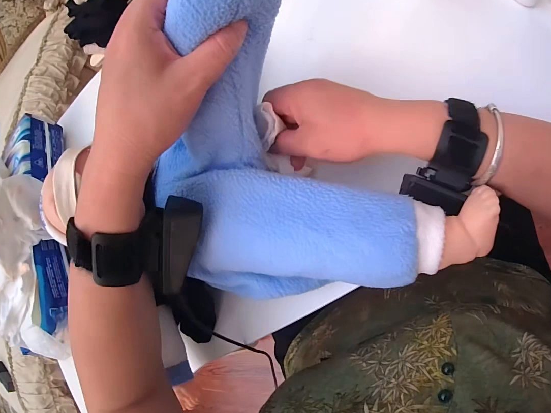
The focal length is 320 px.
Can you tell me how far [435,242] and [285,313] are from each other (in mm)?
174

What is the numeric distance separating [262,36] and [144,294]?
196 mm

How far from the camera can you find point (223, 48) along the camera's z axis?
158 millimetres

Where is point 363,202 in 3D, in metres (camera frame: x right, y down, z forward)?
(0.059, -0.003, 0.203)

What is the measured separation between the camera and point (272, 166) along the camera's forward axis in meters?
0.28

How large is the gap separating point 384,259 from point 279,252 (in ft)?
0.23

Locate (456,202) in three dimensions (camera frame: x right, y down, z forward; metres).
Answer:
(0.132, -0.003, 0.204)

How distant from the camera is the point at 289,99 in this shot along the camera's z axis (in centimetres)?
23.6

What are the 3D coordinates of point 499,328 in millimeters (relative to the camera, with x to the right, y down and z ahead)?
(160, 93, 175)

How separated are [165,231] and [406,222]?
0.514 ft

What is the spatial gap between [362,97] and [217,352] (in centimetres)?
30.7

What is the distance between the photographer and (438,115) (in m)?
0.19

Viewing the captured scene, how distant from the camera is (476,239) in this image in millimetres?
184

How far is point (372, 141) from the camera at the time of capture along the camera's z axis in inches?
8.45

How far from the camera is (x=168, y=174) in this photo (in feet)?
0.82

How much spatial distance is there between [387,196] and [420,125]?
0.06 metres

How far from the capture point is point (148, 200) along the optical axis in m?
0.25

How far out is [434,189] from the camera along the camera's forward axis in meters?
0.21
